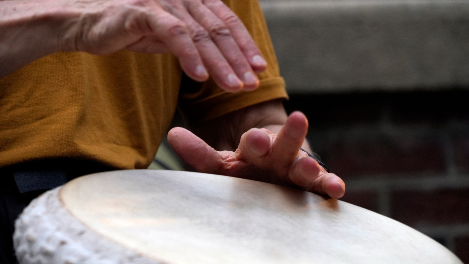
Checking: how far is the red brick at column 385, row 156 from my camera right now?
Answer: 111.7 cm
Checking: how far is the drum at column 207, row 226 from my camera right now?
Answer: 44.1 cm
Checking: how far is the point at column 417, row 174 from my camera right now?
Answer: 111.5 cm
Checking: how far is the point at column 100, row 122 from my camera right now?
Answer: 62.9 cm
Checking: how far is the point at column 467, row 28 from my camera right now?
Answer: 108.8 cm
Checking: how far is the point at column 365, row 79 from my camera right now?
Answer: 107.2 cm
